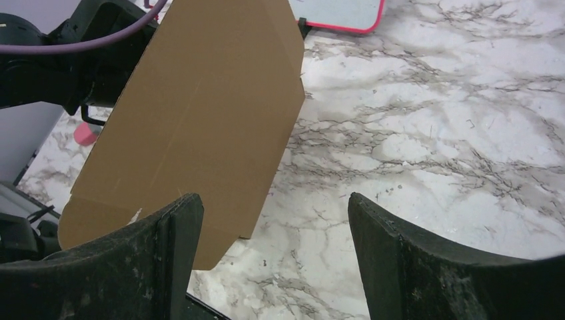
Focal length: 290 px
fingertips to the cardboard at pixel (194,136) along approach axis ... 10.6 cm
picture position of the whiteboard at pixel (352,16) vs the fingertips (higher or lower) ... higher
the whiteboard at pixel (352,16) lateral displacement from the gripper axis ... 12.1 cm to the right
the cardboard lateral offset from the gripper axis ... 7.6 cm to the left
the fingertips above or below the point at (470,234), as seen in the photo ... above
